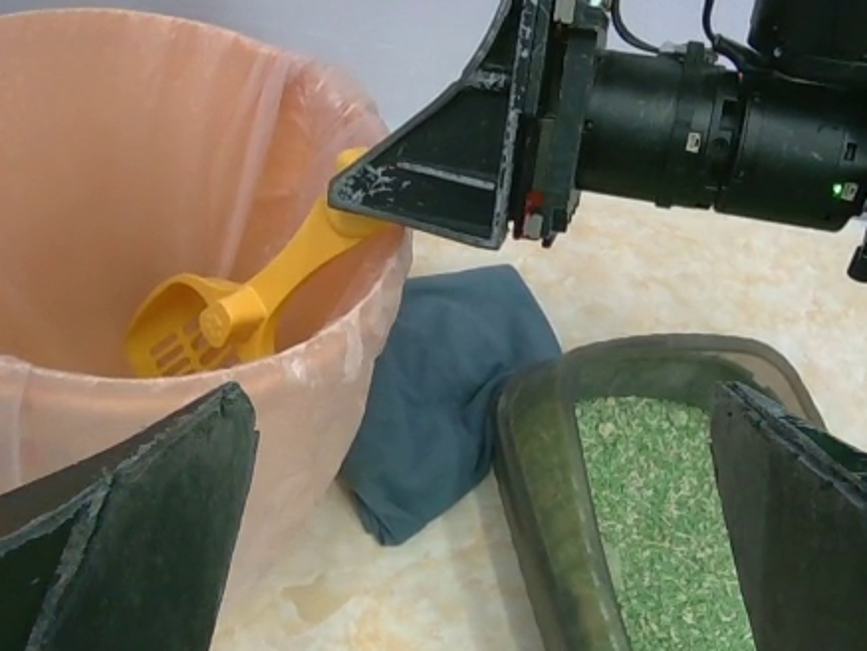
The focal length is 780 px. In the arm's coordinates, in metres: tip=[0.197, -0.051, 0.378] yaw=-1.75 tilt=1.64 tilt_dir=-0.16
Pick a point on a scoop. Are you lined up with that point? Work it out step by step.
Scoop: at (231, 312)
Going straight down, the gripper lands: below the picture
Gap right in the picture ~ -0.072 m
Gap up in the picture ~ 0.162 m
Picture right, in the arm's axes = (cos(yaw), sin(yaw)) = (cos(-1.75), sin(-1.75)) = (-0.178, -0.984)
Picture up, in the arm's axes = (-sin(yaw), cos(yaw)) = (0.984, -0.178)
Move = gap right * picture right + gap up * picture up = -0.072 * (-0.178, -0.984) + 0.162 * (0.984, -0.178) = (0.172, 0.042) m
Target = tip + move = (0.197, -0.051) + (0.172, 0.042) = (0.369, -0.009) m
Length of the move = sqrt(0.172**2 + 0.042**2) = 0.177 m
Lined up (within 0.02 m)? 0.177 >= 0.02, so no
